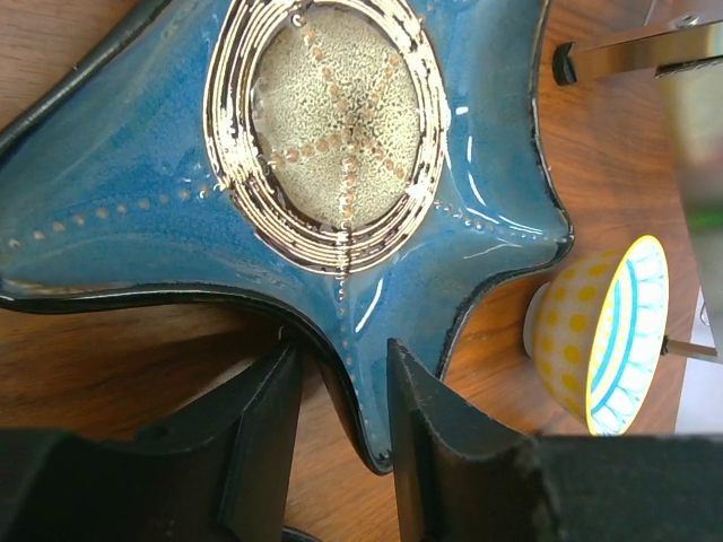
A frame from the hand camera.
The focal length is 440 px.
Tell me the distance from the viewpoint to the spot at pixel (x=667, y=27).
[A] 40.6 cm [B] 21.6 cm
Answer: B
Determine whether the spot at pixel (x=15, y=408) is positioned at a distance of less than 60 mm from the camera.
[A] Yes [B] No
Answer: B
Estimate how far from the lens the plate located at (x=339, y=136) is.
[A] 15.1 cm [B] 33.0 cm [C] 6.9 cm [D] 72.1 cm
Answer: A
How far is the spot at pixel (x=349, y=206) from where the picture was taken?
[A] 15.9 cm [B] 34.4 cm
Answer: A
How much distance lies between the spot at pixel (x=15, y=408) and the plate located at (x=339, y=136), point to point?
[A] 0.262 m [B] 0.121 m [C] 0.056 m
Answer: B
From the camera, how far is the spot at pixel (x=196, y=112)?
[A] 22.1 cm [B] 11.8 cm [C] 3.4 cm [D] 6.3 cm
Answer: B
